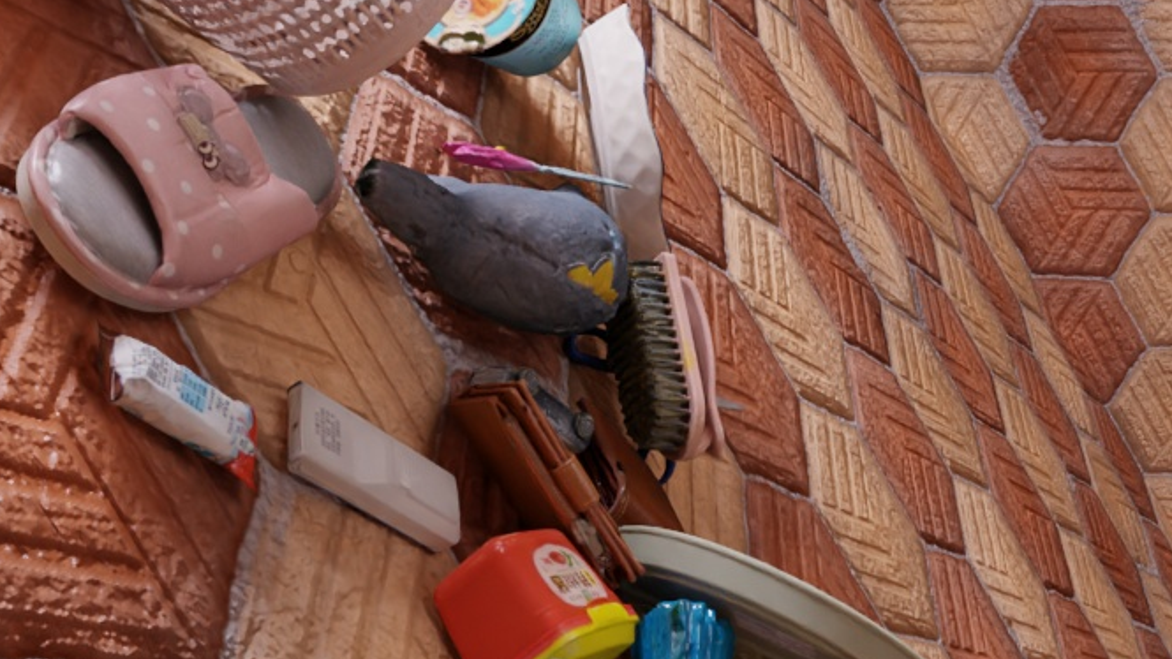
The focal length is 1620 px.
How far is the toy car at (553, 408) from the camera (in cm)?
100.1
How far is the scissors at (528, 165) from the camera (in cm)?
109.0
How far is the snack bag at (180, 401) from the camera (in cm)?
73.8
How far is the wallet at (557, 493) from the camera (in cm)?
92.9
